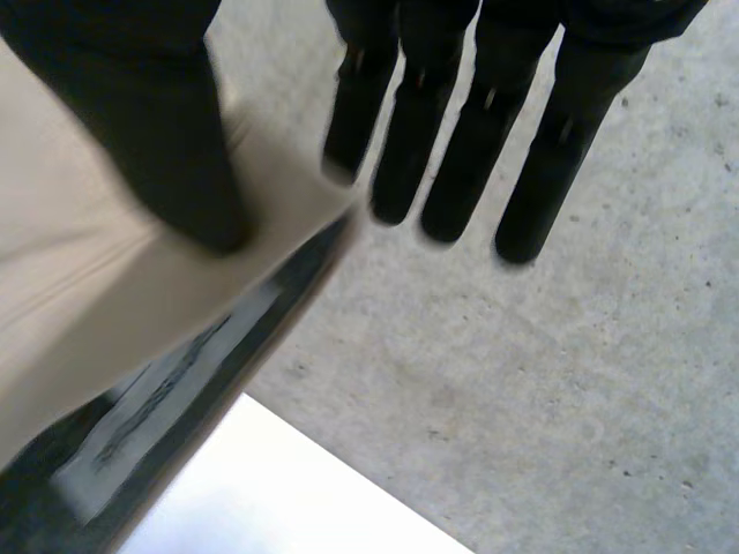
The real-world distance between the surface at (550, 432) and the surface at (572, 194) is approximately 30.9 cm.
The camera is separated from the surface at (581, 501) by 60.0 cm.
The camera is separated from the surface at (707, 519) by 57.6 cm.
